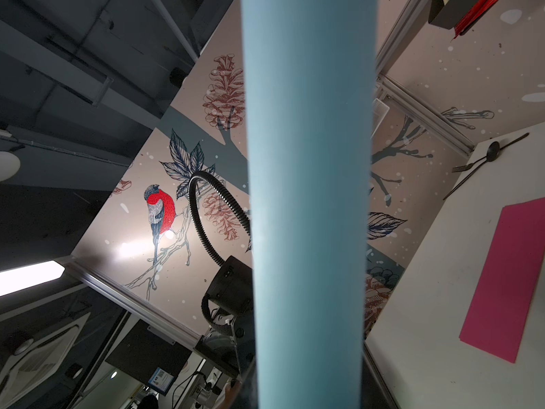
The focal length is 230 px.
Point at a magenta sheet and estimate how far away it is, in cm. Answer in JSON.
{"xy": [494, 323], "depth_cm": 41.2}
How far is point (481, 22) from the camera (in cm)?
50.8
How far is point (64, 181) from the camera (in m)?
2.191
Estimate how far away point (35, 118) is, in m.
2.103
